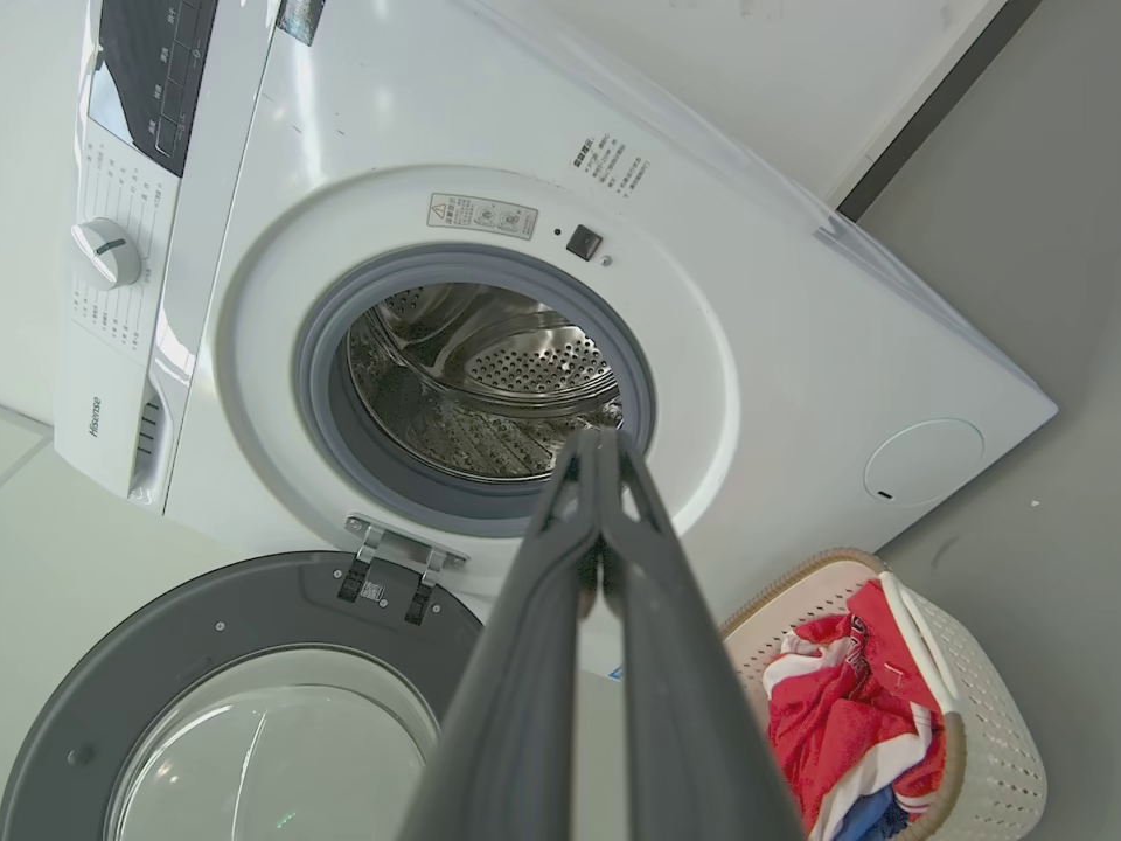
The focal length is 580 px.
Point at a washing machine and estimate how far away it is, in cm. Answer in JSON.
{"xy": [436, 255], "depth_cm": 46.1}
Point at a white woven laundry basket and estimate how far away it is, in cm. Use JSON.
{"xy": [991, 796], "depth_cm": 37.4}
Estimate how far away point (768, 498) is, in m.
0.586
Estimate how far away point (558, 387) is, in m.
0.979
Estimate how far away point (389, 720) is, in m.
0.571
